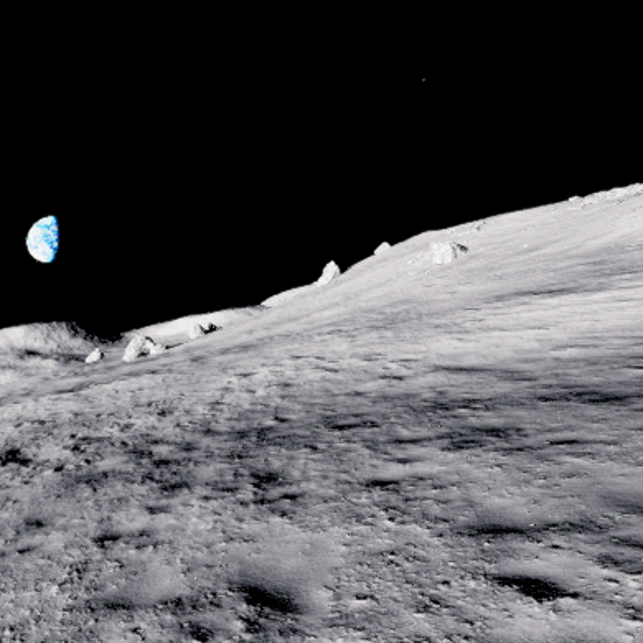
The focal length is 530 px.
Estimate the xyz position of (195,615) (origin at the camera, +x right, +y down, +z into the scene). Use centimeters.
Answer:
(-126, 286, 521)

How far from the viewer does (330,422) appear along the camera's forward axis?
12.8 meters

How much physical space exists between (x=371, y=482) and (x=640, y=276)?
2316cm

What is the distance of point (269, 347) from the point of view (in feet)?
115

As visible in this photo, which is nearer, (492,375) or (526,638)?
(526,638)

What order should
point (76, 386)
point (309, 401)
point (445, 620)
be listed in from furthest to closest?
point (76, 386) → point (309, 401) → point (445, 620)

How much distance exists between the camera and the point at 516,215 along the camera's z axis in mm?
62286

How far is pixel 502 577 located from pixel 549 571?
411mm

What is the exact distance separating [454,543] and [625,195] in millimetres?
56627

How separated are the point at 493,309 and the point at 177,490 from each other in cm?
2102

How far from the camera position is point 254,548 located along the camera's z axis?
6.54 meters

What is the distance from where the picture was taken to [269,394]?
18656 mm

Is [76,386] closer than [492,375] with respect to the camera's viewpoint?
No

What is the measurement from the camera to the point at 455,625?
454 cm

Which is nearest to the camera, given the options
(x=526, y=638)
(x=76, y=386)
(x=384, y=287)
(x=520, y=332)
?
(x=526, y=638)

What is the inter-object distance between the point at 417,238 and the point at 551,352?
195ft

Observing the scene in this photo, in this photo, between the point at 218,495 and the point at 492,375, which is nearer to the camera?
the point at 218,495

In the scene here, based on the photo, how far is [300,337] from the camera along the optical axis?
36.2 m

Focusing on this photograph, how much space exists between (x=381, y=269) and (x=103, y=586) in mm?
59449

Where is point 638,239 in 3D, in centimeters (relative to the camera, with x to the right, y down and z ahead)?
(1923, -514, 3538)

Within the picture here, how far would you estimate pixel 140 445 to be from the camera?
46.4ft

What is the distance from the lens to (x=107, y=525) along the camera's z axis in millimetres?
8212

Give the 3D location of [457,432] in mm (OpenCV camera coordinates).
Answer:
(2376, 1994, 10145)
